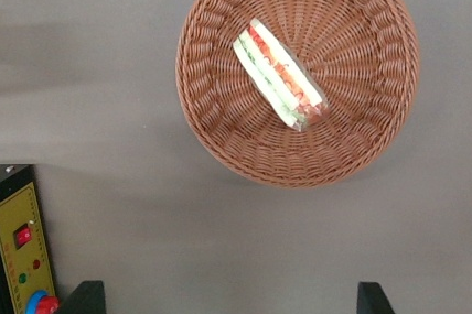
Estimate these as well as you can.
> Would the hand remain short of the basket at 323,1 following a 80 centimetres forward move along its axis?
no
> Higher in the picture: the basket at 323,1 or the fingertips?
The basket at 323,1 is higher in the picture.
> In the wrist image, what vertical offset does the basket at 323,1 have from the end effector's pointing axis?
Go 17.5 centimetres up.
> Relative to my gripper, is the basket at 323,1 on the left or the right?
Easy: right.
